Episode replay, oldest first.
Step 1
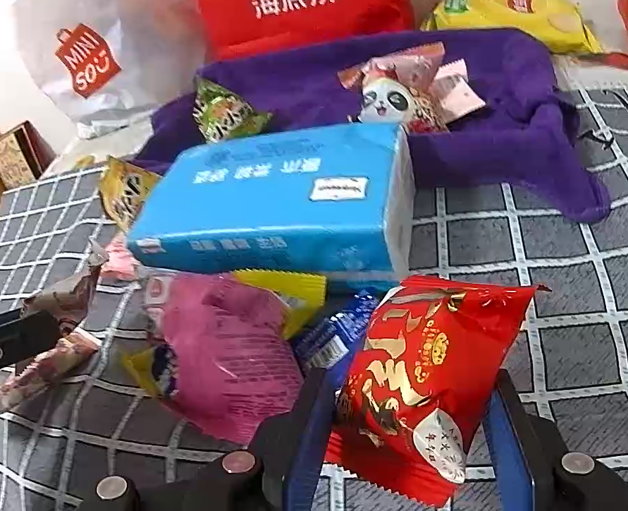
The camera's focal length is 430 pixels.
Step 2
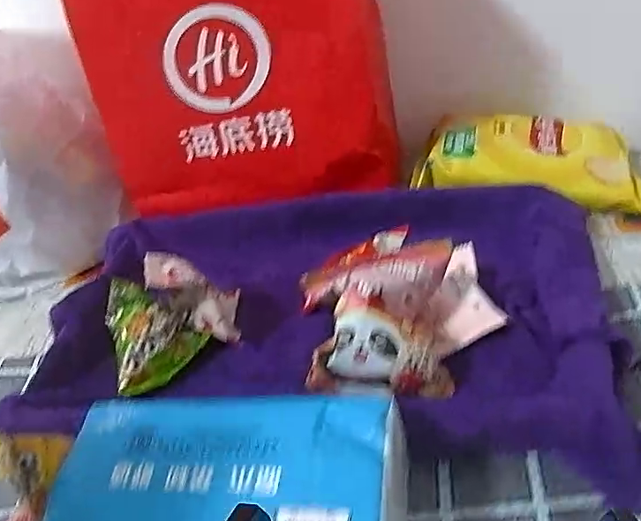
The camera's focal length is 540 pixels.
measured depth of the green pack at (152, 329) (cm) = 32.0
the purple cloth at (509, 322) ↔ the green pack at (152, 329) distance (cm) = 21.1
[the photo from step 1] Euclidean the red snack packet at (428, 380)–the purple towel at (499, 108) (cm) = 26.9
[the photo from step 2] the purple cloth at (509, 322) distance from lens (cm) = 29.3
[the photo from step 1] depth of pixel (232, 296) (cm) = 18.7
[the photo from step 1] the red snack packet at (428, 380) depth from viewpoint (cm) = 9.7
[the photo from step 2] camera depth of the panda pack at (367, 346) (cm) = 25.6
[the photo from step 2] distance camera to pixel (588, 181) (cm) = 37.7
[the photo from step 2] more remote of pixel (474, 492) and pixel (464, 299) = pixel (464, 299)
